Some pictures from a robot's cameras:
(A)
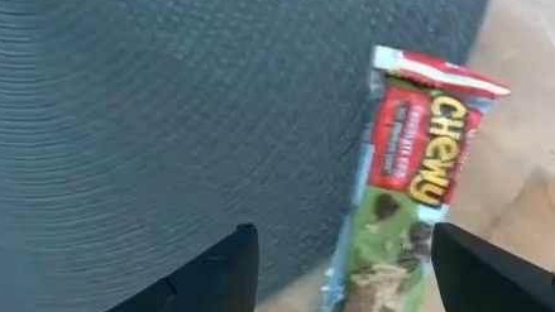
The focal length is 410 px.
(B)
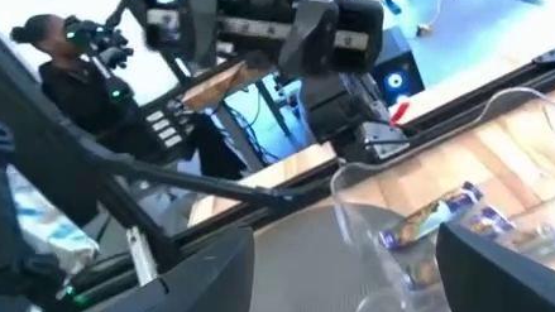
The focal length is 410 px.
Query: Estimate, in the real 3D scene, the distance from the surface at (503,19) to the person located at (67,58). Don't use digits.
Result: Two hundred sixty-two centimetres
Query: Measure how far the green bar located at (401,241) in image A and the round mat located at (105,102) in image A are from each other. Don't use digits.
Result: Thirteen centimetres
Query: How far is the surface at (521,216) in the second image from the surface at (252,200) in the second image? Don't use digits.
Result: Thirty-nine centimetres
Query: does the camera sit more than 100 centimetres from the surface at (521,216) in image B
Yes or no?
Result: No
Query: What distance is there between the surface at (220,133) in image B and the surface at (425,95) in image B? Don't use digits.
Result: One hundred twenty-three centimetres
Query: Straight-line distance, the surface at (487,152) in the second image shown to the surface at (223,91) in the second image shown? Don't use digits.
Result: One hundred twenty-four centimetres
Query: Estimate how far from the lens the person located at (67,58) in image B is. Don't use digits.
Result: One hundred ninety-two centimetres
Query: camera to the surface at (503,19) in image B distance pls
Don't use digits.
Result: Two hundred sixty-eight centimetres
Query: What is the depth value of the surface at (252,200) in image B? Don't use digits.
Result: Sixty-six centimetres
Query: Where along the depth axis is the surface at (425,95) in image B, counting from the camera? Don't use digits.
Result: Seventy-six centimetres
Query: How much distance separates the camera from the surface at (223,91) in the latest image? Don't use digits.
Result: One hundred sixty-five centimetres
